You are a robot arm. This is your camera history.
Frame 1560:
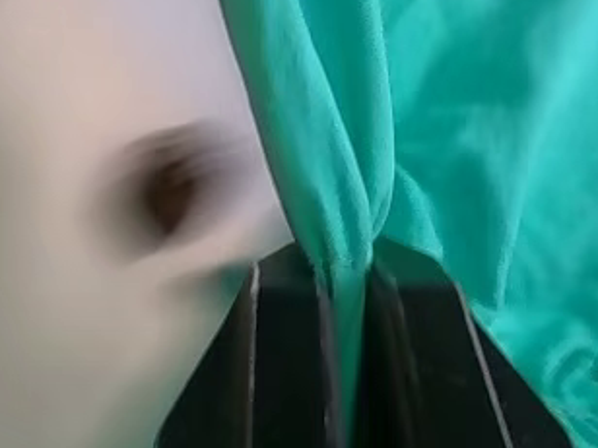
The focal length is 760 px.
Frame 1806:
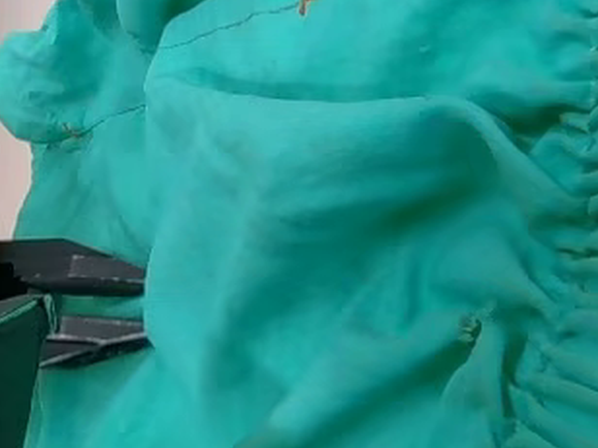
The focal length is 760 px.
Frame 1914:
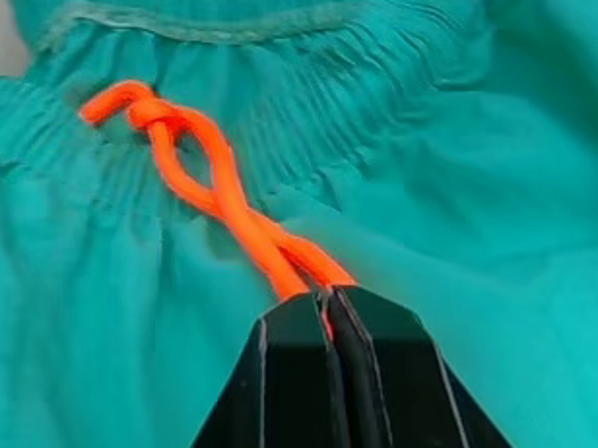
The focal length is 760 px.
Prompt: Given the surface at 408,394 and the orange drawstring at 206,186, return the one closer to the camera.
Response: surface at 408,394

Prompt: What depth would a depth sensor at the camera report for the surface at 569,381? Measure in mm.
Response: 131

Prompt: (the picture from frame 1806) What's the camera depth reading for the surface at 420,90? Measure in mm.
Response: 99

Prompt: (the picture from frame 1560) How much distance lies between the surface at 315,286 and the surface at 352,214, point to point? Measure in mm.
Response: 11

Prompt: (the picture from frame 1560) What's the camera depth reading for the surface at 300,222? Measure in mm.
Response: 85

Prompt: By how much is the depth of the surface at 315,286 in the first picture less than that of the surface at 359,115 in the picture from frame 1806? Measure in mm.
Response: 21

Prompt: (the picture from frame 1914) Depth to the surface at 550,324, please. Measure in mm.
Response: 137

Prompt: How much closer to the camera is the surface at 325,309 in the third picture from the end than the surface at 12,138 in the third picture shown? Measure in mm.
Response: 111

